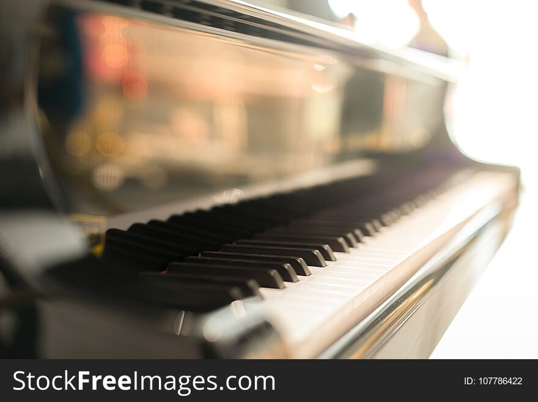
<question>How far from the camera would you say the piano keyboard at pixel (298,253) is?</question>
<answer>1.34m</answer>
